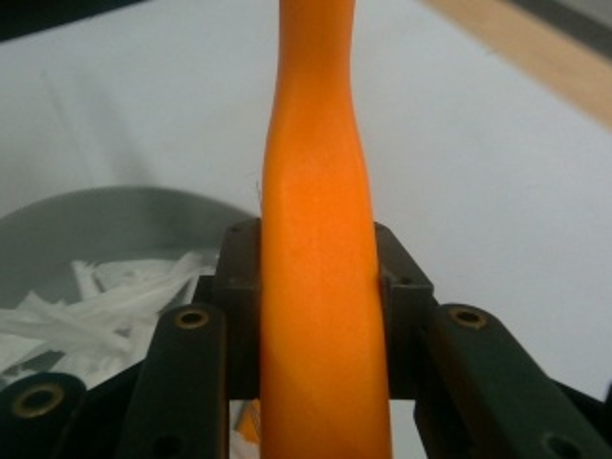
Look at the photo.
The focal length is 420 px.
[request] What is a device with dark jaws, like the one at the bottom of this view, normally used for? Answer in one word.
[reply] Gripping
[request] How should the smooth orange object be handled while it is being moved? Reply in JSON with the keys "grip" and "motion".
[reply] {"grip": "firm and even on both sides", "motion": "slow and steady to prevent slipping"}
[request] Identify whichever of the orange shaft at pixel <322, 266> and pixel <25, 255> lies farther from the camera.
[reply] I think pixel <25, 255>.
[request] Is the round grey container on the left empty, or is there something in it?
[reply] It is not empty, as it has thin white strips in it.
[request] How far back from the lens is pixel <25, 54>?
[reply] Estimated at 28.5 cm.
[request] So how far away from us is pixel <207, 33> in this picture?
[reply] I'd say 31.1 cm.
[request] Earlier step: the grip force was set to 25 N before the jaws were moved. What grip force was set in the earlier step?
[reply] The grip force was set to 25 N.
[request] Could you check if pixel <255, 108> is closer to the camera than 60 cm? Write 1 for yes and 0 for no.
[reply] 1
